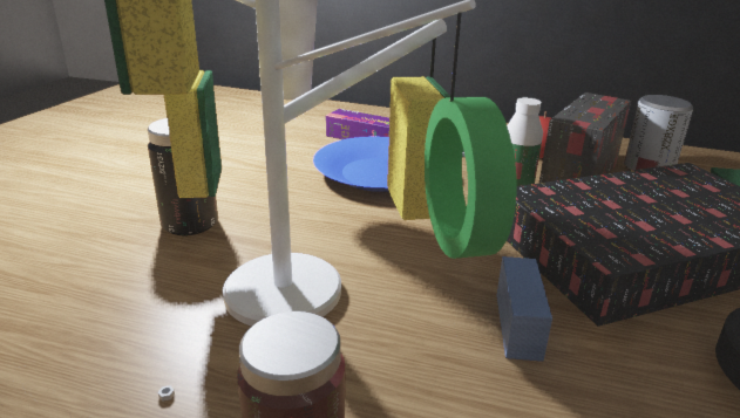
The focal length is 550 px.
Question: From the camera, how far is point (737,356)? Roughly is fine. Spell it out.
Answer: seventeen inches

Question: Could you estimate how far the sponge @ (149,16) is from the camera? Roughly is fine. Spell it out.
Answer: thirteen inches

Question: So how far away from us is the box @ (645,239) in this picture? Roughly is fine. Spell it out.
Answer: twenty-one inches

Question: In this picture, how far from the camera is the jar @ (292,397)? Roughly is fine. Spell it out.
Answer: twelve inches

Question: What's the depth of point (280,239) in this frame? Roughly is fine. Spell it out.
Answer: twenty inches

